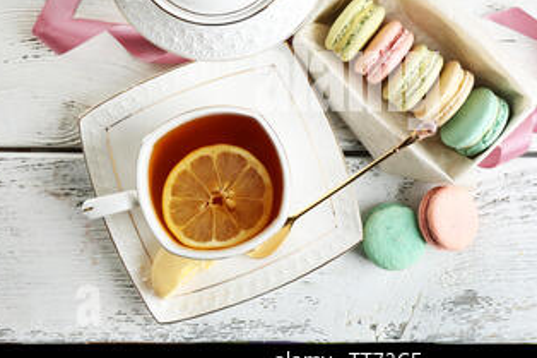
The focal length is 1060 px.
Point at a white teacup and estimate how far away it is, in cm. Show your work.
Location: (147, 199)
Edge pixels: (82, 206), (288, 172)
Span in pixels = √((288 - 82)² + (206 - 172)²) = 209 px
True span ≈ 11.3 cm
Distance = focal length × true span / span in pixels = 1060 × 11.3 / 209 = 57.3 cm
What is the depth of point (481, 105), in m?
0.605
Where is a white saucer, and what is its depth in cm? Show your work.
Location: (296, 137)
Edge pixels: (98, 107), (354, 244)
Span in pixels = √((354 - 98)² + (244 - 107)²) = 290 px
True span ≈ 17.3 cm
Distance = focal length × true span / span in pixels = 1060 × 17.3 / 290 = 63.2 cm
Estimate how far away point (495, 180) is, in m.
0.663
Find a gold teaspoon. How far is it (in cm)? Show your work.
Location: (329, 194)
Edge pixels: (248, 256), (431, 124)
Span in pixels = √((431 - 248)² + (256 - 124)²) = 226 px
True span ≈ 13.3 cm
Distance = focal length × true span / span in pixels = 1060 × 13.3 / 226 = 62.4 cm
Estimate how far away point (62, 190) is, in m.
0.653
